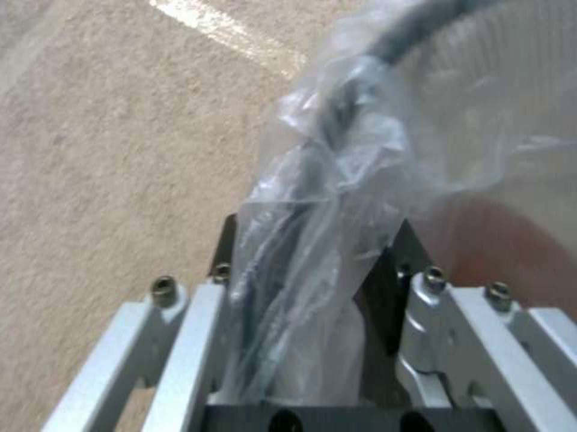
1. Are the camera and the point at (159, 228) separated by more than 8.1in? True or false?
true
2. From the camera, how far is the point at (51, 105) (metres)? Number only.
0.403
